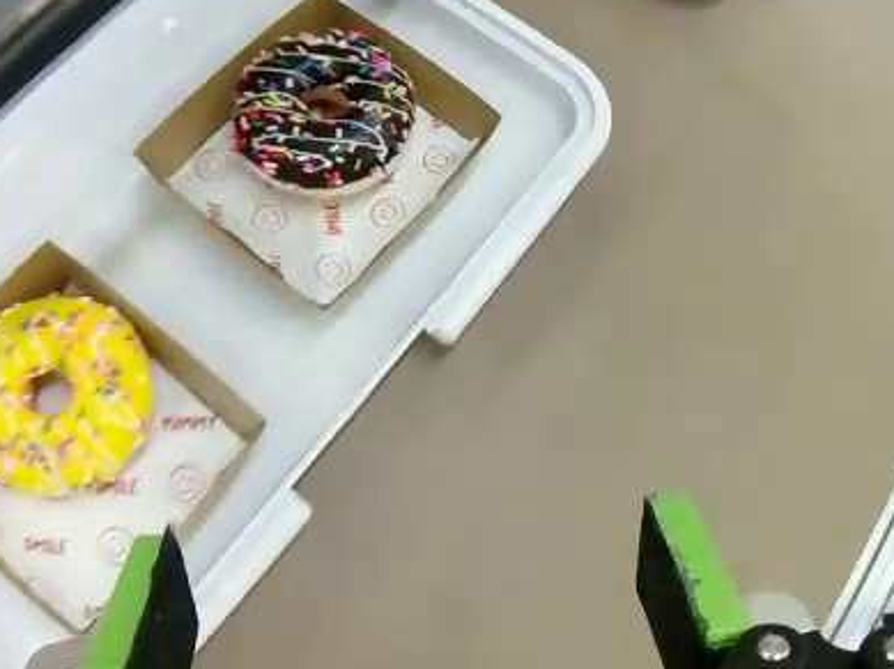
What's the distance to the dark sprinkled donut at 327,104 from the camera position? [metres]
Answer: Estimated at 0.408 m.
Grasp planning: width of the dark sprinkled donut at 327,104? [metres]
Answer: I'd estimate 0.090 m.
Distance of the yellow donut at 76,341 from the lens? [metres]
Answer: Depth: 0.358 m.
